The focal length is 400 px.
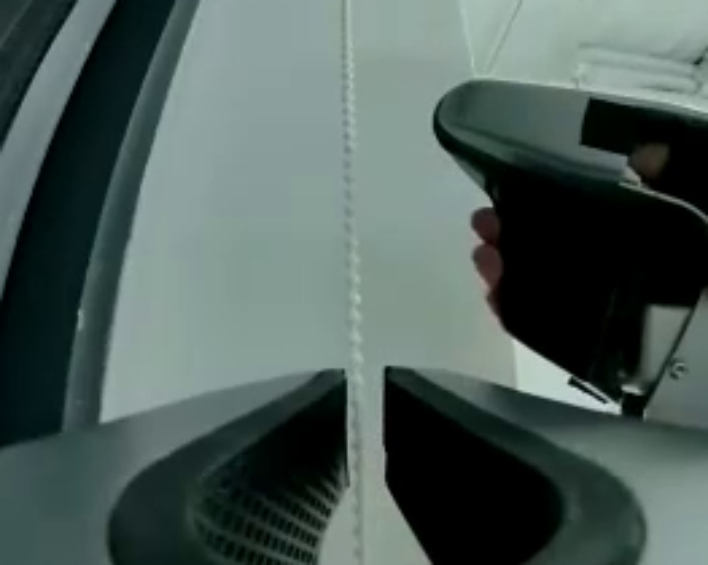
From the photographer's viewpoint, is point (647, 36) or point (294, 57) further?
point (647, 36)

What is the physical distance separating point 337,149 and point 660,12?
2.187 m

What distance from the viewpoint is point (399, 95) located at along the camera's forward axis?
0.849 ft

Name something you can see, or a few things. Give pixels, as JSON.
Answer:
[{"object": "chain", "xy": [348, 79]}]

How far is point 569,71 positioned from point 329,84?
223.2 cm

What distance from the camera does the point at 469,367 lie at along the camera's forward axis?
8.91 inches

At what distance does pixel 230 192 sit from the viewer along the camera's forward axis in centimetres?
24.4

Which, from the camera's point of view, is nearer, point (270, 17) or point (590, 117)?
point (590, 117)

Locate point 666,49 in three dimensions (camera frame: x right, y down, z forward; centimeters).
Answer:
(169.8, -115.8, 158.0)

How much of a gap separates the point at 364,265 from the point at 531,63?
2167 millimetres

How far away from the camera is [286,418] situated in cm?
9.0

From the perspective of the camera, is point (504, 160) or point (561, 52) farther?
point (561, 52)

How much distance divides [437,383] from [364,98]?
0.715 ft

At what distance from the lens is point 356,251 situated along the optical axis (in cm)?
23.6

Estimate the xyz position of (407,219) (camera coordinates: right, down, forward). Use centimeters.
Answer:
(3.2, -3.7, 24.0)

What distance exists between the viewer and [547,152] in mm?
121

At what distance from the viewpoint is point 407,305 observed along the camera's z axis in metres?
0.231

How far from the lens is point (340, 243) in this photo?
0.794 feet
